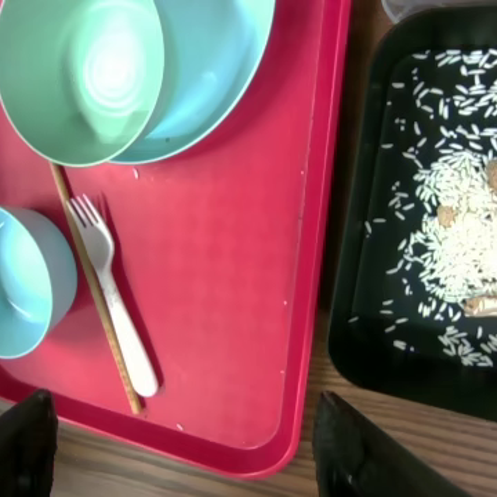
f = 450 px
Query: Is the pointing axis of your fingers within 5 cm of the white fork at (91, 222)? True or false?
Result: False
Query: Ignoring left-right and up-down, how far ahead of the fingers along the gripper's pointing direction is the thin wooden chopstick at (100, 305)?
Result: Looks like 21.8 cm.
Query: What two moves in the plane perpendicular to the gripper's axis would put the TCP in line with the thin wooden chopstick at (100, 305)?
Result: Move the gripper 6.5 cm to the left and 11.0 cm down.
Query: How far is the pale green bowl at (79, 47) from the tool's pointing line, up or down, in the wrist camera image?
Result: 6.9 cm up in the tool frame.
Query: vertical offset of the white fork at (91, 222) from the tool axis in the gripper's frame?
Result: In the gripper frame, the vertical correction needed to align with the white fork at (91, 222) is 4.9 cm down.
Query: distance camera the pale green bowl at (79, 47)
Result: 30.4 cm from the camera.
